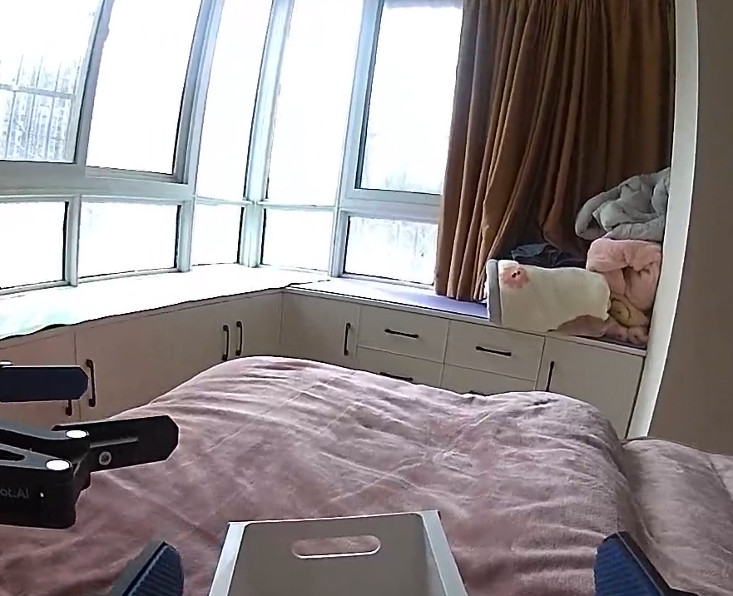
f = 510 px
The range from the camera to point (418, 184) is 2558 millimetres.
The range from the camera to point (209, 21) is 2259 millimetres.
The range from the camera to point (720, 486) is 684 millimetres.
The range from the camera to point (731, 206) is 1190 millimetres.
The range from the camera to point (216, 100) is 2498 millimetres.
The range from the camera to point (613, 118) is 2062 millimetres.
